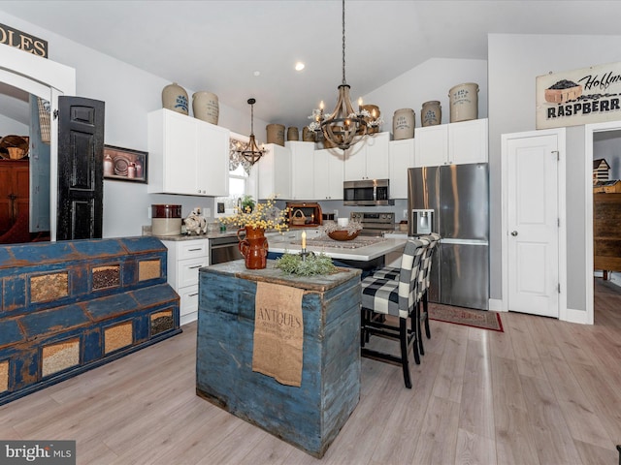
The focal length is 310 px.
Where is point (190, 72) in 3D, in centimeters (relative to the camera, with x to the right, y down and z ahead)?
(-147, -197, 378)

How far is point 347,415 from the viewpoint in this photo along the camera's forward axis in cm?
182

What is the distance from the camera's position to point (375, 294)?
2.25m

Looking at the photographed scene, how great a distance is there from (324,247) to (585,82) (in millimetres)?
3506

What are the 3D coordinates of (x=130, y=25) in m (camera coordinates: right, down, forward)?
(-1.72, -1.99, 2.95)

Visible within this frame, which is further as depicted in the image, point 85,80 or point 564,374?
point 85,80

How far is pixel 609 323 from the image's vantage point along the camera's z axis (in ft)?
11.2

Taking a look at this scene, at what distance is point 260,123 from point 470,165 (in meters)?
3.43

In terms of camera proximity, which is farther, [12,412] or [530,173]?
[530,173]

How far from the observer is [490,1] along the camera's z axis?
318 centimetres

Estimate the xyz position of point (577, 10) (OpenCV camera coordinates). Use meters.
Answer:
(2.61, -2.18, 3.01)

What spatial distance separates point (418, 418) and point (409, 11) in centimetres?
415

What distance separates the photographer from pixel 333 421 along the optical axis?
5.36ft

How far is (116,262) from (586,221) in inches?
189

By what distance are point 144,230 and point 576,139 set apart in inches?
196

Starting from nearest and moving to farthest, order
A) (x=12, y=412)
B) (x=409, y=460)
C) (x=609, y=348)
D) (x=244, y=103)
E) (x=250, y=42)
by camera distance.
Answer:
(x=409, y=460), (x=12, y=412), (x=609, y=348), (x=250, y=42), (x=244, y=103)

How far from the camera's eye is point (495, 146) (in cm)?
383

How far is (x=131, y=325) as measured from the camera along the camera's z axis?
2678 millimetres

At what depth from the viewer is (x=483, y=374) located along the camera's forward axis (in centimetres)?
235

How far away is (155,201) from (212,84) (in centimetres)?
174

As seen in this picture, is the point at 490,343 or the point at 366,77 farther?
the point at 366,77

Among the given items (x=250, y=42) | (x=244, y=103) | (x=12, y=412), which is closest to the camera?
(x=12, y=412)

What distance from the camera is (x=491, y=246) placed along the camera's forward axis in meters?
3.91
